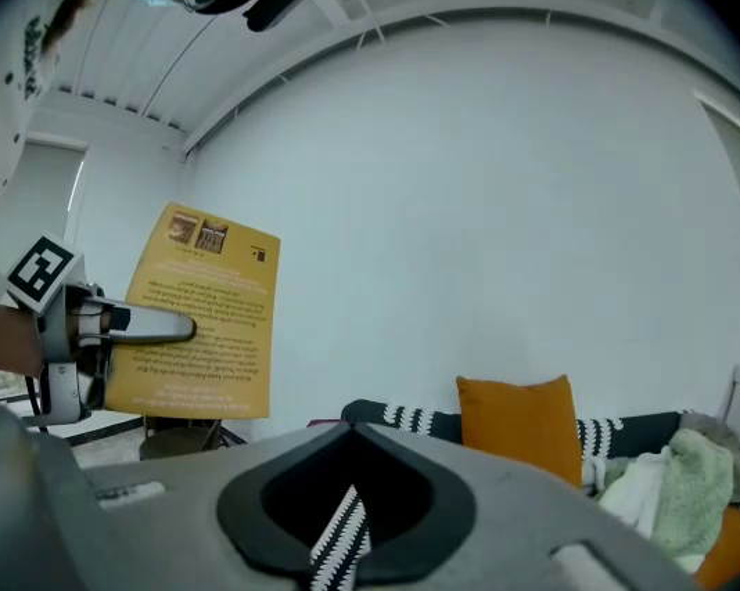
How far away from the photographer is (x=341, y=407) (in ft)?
2.682

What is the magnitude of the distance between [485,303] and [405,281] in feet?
0.929

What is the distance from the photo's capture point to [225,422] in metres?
1.192

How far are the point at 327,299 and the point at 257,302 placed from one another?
642 millimetres

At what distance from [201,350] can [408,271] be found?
0.674 meters

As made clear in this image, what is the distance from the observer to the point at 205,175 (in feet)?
4.800

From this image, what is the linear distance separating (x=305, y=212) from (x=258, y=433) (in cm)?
132.3

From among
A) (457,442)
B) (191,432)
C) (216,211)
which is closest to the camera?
(457,442)

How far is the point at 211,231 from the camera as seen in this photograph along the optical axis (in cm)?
22.0

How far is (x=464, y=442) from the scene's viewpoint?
472 millimetres

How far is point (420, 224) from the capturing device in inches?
29.37

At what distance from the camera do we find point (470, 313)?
663 millimetres

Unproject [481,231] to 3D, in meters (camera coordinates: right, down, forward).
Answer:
(0.374, -0.219, 0.663)

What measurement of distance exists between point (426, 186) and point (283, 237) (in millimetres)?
703

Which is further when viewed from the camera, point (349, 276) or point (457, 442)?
point (349, 276)

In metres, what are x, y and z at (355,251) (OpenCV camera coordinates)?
(-0.057, -0.179, 0.840)

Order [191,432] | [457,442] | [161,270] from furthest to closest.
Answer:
[191,432]
[457,442]
[161,270]

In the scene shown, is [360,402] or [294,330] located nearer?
[360,402]

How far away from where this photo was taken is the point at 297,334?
0.932 metres

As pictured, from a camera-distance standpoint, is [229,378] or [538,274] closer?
[229,378]

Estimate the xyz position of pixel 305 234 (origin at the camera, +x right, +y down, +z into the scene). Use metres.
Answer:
(-0.297, -0.290, 0.946)

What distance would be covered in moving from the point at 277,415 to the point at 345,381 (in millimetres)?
520

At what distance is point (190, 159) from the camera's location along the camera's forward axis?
154.3cm
